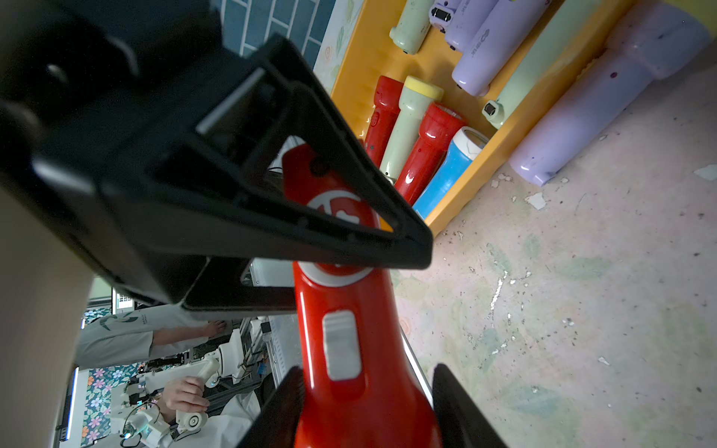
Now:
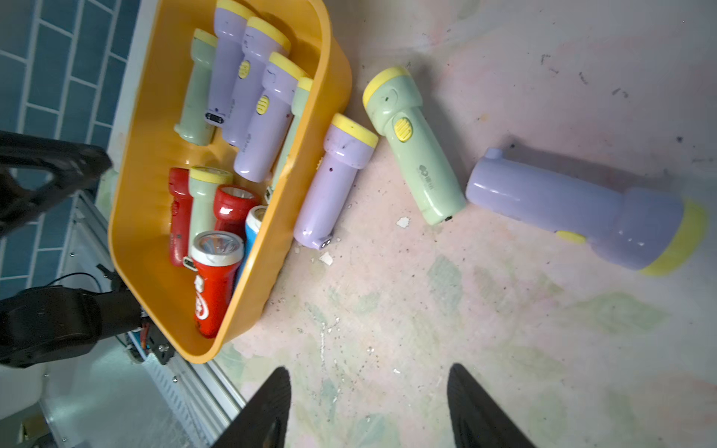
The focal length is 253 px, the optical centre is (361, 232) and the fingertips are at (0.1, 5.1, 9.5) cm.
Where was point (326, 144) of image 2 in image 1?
[624, 35]
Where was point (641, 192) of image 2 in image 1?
out of view
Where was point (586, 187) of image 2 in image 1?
out of view
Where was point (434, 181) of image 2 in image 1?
out of view
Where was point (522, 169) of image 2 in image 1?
out of view
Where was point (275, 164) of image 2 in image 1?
[498, 76]
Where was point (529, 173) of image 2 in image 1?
out of view
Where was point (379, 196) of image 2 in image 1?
[673, 127]
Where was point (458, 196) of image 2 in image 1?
out of view
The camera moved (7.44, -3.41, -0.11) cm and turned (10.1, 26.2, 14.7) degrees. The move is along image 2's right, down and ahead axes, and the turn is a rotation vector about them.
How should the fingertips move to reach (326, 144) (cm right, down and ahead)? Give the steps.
Same point in image 1: (624, 35)
Lens distortion: small
Without the rotation = (624, 35) rotated by (-10.1, -26.2, -14.7) degrees = (408, 104)
Disparity in x = 408 - 326 = 82 px
Pixels from centre = 408 - 361 = 47 px
Depth = (focal length * move right - pixels from centre * move ahead) / disparity = (253 * 7.44 - 47 * (-0.11)) / 82 = (1882.32 - (-5.17)) / 82 = 1887.49 / 82 = 23.0 cm
Right of the camera: about -3.1 cm
Down from the camera: about -7.4 cm
Offset = (right, down, depth) - fingertips = (-3.1, -7.4, 23.0) - (0.1, 5.1, 9.5) = (-3.2, -12.5, 13.5) cm
If I closed now, would that point be between the fingertips? no
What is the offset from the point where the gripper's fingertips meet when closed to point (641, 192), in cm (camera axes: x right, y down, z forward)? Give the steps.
Same point in image 1: out of view, so can't triangulate
Depth by eye: about 15.3 cm
Right of the camera = (x - centre x) * depth / focal length = (641 - 361) * 15.3 / 253 = 16.9 cm
Down from the camera = (y - centre y) * depth / focal length = (192 - 232) * 15.3 / 253 = -2.4 cm
Offset = (right, down, depth) - fingertips = (16.9, -2.4, 15.3) - (0.1, 5.1, 9.5) = (16.8, -7.5, 5.8) cm
If I closed now, would that point be between the fingertips? no
